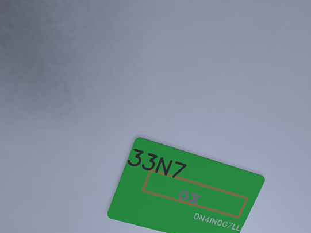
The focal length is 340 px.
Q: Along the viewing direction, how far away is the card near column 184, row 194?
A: about 0.207 meters
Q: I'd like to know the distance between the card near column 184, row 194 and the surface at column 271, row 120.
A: about 0.068 meters
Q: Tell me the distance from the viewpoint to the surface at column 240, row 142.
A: about 0.204 meters
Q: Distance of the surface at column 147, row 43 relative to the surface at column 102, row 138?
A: about 0.058 meters
